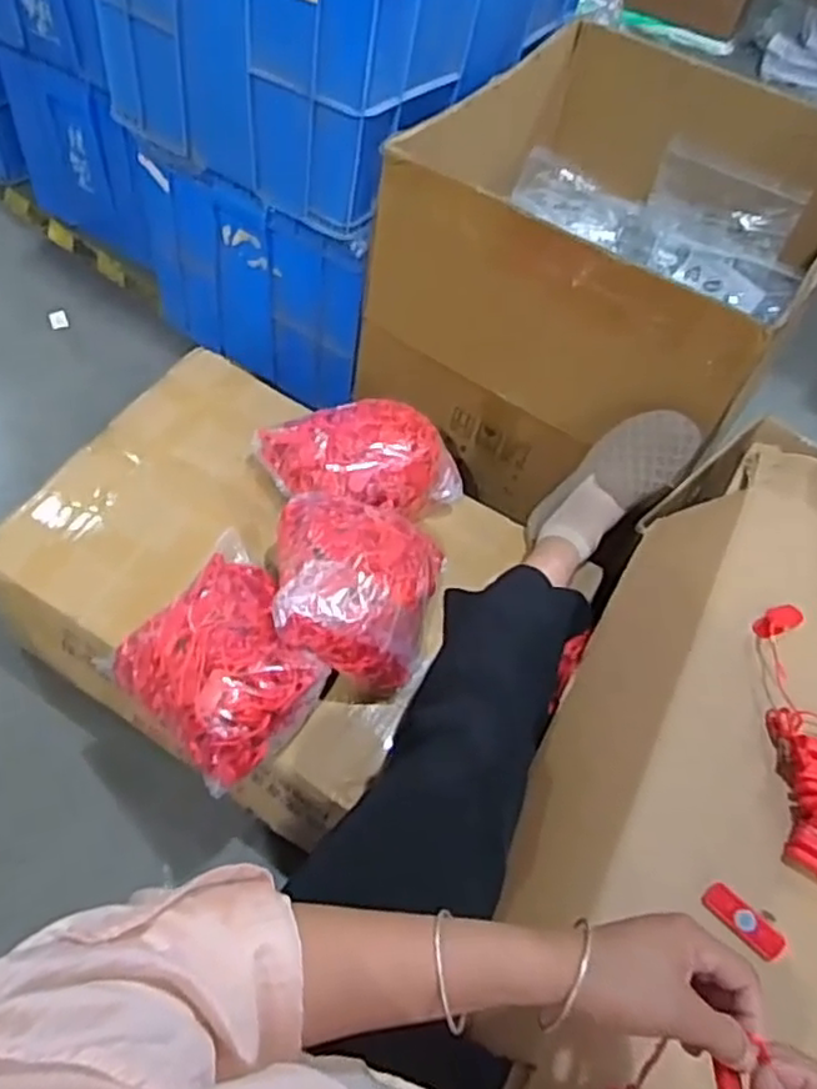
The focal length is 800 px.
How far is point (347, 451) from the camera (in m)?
0.95
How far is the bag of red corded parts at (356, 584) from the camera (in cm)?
87.2
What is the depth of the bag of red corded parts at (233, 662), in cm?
84.5
